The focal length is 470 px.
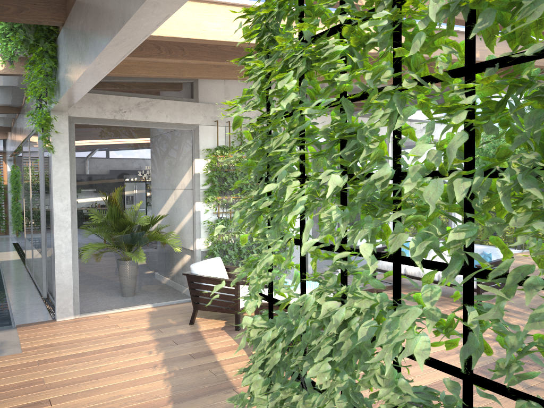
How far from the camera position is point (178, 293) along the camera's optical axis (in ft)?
23.0

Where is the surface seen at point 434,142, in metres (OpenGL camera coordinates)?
(0.38, 0.14, -1.10)

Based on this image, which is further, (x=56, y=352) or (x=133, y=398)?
(x=56, y=352)

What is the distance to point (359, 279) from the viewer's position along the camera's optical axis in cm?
124

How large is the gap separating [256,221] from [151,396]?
2858mm

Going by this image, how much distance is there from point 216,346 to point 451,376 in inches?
93.5

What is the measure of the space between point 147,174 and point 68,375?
3.11 m

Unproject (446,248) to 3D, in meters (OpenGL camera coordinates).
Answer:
(0.40, -0.10, -1.07)

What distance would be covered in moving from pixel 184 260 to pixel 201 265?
1143mm

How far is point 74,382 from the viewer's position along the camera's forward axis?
418 cm

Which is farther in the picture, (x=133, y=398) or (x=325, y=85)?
(x=325, y=85)

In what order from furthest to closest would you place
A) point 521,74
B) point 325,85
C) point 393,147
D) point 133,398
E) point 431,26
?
point 325,85
point 133,398
point 393,147
point 431,26
point 521,74

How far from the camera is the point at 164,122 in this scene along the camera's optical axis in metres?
6.78

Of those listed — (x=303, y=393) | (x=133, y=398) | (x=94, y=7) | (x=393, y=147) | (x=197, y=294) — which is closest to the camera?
(x=393, y=147)

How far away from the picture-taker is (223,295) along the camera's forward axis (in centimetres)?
568

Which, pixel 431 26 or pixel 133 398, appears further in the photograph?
pixel 133 398

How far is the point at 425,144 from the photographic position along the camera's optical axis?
893mm

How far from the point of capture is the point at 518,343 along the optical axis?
2.74ft

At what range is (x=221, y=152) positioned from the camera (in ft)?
22.9

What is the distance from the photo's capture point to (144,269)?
6739mm

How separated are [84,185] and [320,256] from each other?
5.60 metres

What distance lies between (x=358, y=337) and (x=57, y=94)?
5.22 meters

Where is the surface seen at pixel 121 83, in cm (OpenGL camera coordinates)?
(-208, 167, -650)
